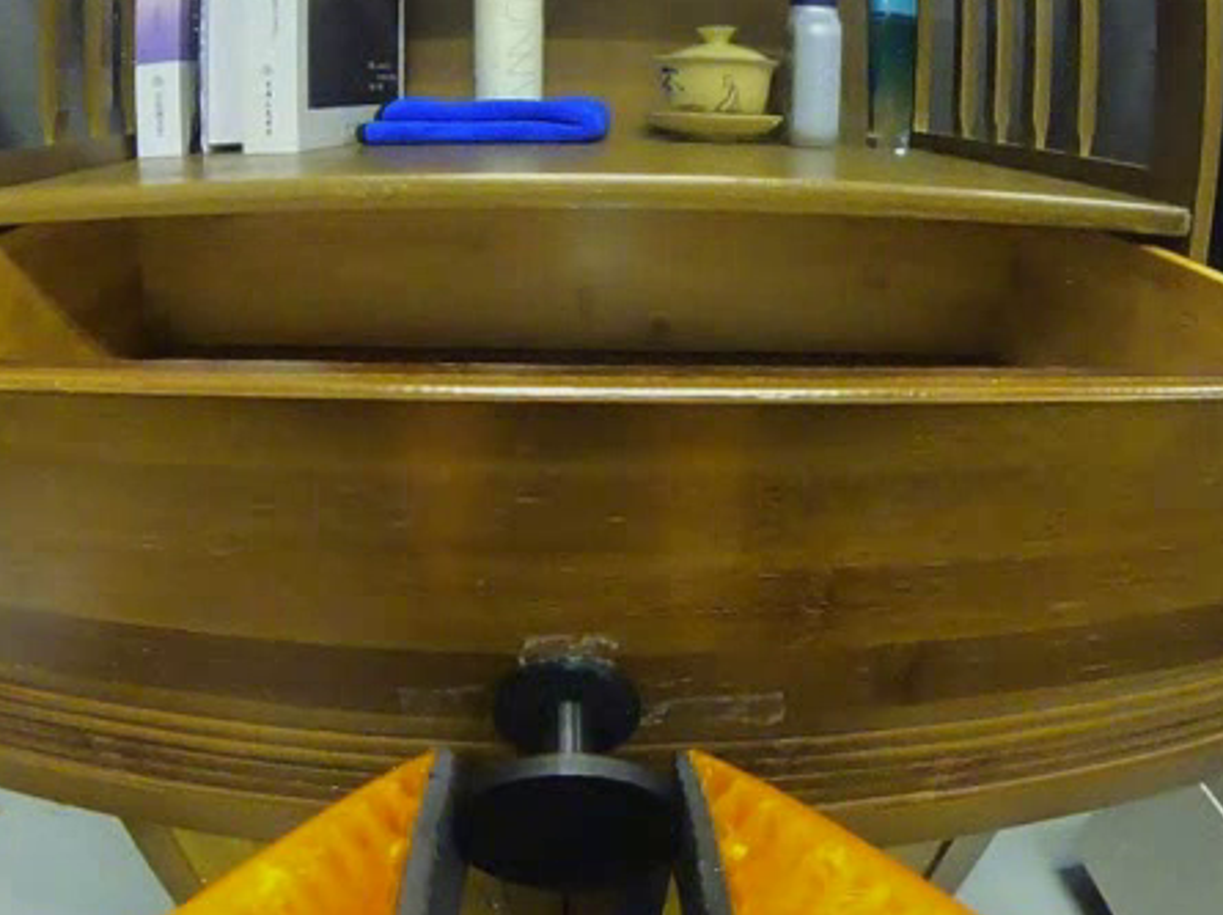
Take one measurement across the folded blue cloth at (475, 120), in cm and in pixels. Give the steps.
Real size: about 13.6 cm
Edges: (369, 122), (611, 119)
Apparent size = sqrt((611 - 369)^2 + (122 - 119)^2) = 242 px
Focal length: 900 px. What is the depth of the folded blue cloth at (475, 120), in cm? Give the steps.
Depth = focal length * real size / apparent size = 900 * 13.6 / 242 = 50.6 cm
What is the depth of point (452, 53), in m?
0.607
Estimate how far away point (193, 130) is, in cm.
47.6
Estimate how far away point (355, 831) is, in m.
0.112
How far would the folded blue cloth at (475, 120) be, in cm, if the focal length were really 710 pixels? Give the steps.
Depth = focal length * real size / apparent size = 710 * 13.6 / 242 = 39.9 cm
